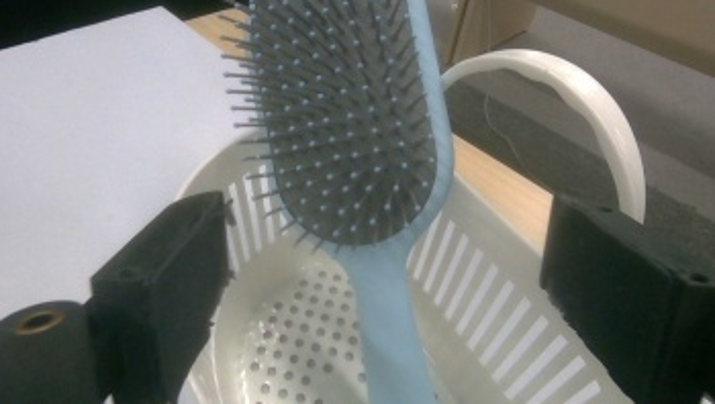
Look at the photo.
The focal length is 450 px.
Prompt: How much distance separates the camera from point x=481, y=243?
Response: 0.173 meters.

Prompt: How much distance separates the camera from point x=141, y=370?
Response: 0.066 meters.

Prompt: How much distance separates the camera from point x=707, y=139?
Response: 1.621 meters.

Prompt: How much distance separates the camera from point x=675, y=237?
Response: 1.269 meters.

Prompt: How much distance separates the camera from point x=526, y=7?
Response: 1.918 meters.

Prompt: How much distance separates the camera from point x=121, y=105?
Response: 0.341 meters.

